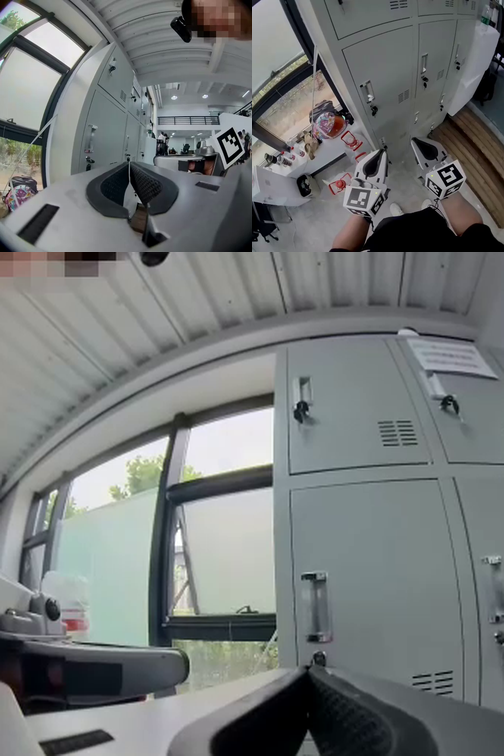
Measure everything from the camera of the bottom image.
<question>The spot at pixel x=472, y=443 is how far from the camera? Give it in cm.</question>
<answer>29 centimeters</answer>
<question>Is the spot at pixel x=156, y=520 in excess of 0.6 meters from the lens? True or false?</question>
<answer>true</answer>
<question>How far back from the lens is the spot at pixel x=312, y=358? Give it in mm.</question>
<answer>520 millimeters</answer>
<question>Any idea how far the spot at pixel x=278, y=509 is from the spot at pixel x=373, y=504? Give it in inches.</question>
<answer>6 inches</answer>
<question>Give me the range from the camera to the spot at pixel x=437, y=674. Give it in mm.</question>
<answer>178 millimeters</answer>
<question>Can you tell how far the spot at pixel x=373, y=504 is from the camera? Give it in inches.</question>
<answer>13 inches</answer>
